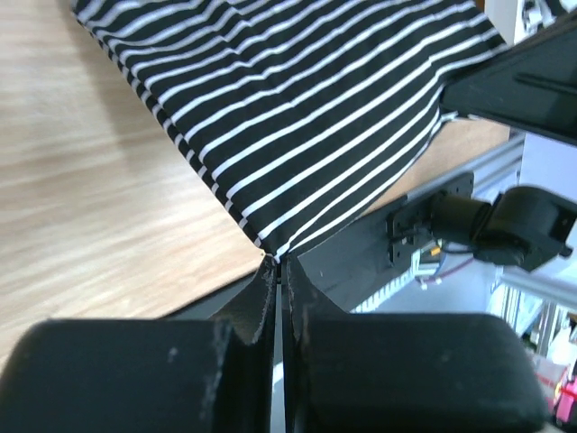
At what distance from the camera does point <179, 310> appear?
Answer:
Around 26.7 centimeters
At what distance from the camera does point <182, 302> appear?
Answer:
Around 26.7 centimeters
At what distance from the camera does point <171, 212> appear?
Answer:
Around 24.5 centimeters
